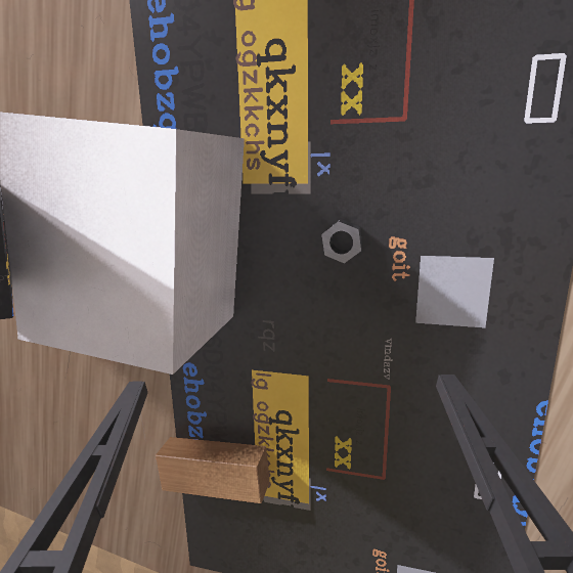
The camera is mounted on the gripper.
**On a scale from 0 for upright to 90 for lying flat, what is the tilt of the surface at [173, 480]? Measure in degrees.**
About 90 degrees.

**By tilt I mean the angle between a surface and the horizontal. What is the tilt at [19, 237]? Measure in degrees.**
About 0 degrees.

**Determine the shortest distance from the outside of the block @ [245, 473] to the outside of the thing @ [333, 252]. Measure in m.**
About 0.138 m.

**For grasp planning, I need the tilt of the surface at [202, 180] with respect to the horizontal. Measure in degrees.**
About 90 degrees.

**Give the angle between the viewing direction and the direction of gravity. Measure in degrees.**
About 22 degrees.

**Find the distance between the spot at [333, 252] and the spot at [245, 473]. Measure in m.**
About 0.150 m.

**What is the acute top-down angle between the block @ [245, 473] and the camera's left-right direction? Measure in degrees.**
About 5 degrees.

